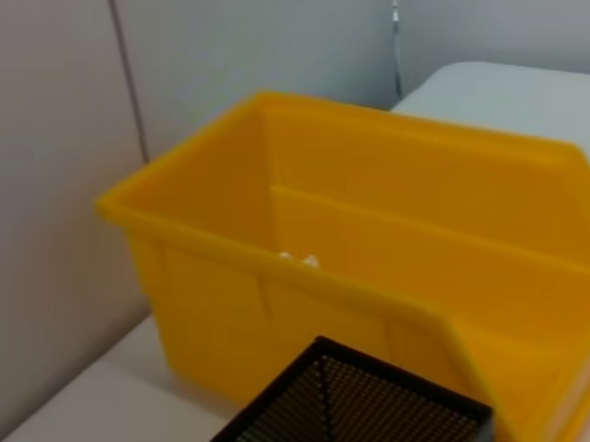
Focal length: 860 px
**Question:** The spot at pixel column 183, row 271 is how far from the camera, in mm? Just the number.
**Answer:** 411

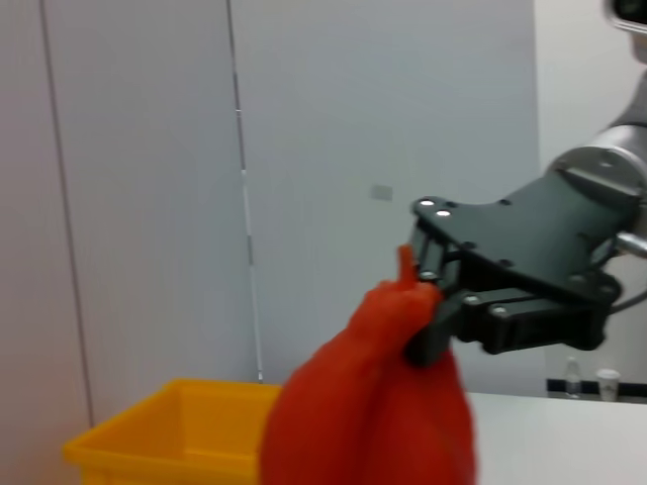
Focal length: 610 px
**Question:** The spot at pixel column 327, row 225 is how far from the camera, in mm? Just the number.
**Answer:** 872

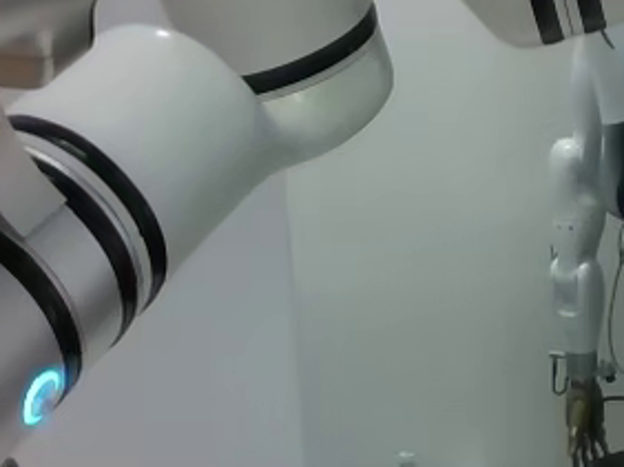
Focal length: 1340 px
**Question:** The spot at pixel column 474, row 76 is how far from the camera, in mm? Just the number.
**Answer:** 2762

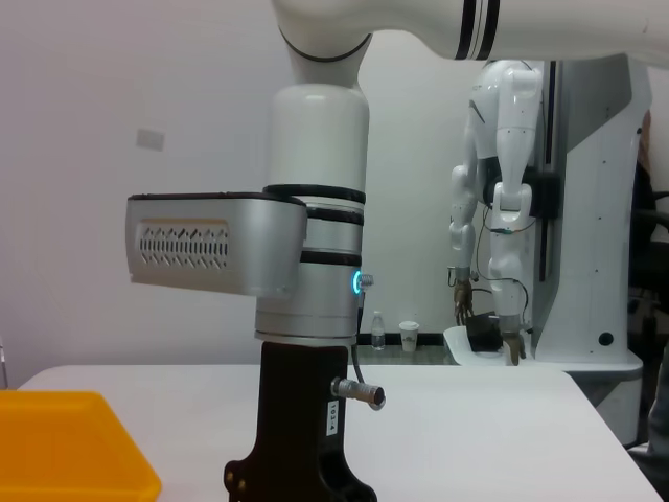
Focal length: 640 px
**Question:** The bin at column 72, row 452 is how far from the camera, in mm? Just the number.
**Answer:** 387

